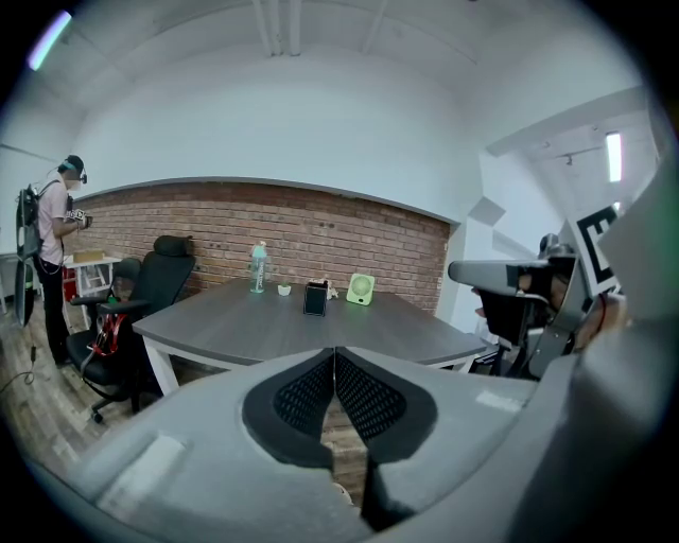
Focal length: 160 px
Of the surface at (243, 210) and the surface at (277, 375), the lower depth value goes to the surface at (277, 375).
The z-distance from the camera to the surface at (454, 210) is 115cm.
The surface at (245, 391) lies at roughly 5cm from the camera.
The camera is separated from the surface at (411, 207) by 110cm.
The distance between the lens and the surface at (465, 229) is 114cm.
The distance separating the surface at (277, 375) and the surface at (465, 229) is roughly 159cm.
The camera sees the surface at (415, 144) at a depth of 102cm.
